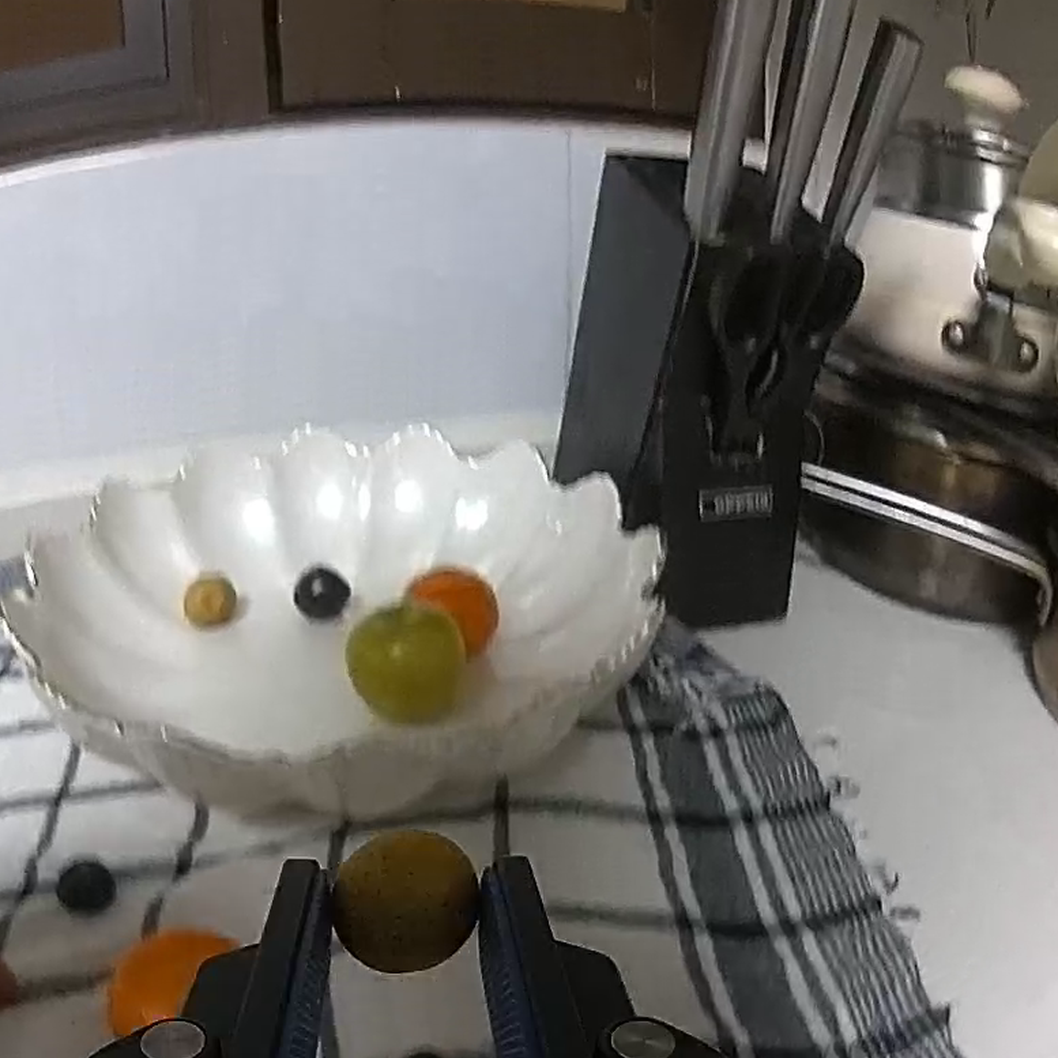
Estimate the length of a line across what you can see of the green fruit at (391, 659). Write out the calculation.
Physical span: about 4.8 cm
Edges: (344, 648), (460, 675)
Span in pixels = sqrt((460 - 344)^2 + (675 - 648)^2) = 119 px
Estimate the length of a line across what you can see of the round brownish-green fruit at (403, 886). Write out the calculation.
Physical span: about 2.1 cm
Edges: (396, 829), (414, 971)
Span in pixels = sqrt((414 - 396)^2 + (971 - 829)^2) = 143 px
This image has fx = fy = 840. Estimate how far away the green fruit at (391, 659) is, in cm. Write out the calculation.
Distance from the camera = focal length * physical span / span in pixels = 840 * 4.8 / 119 = 33.9 cm
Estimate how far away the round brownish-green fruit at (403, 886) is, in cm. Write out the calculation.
Distance from the camera = focal length * physical span / span in pixels = 840 * 2.1 / 143 = 12.3 cm
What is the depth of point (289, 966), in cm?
9.4
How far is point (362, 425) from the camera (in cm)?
52.6
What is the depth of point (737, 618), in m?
0.413
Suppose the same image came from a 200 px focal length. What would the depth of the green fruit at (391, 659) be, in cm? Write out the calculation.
Distance from the camera = focal length * physical span / span in pixels = 200 * 4.8 / 119 = 8.1 cm
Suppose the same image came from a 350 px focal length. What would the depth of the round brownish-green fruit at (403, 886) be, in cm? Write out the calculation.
Distance from the camera = focal length * physical span / span in pixels = 350 * 2.1 / 143 = 5.1 cm
